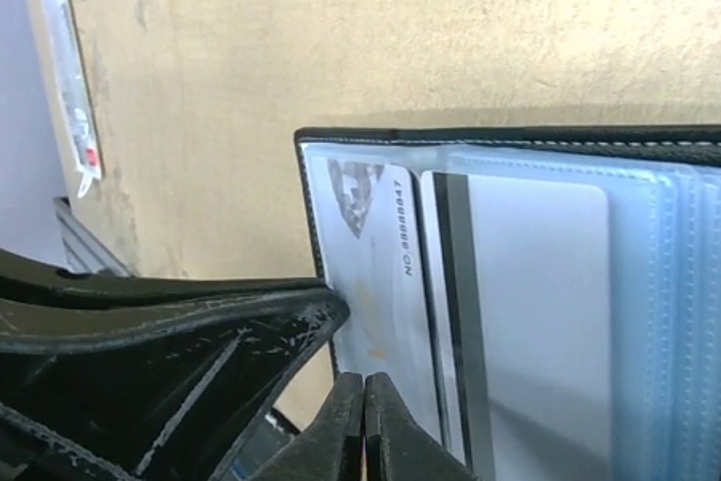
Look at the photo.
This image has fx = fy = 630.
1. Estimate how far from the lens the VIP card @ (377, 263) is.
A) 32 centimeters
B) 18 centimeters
B
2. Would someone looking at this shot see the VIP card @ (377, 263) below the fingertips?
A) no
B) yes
A
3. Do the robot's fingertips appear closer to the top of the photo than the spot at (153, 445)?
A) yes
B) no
A
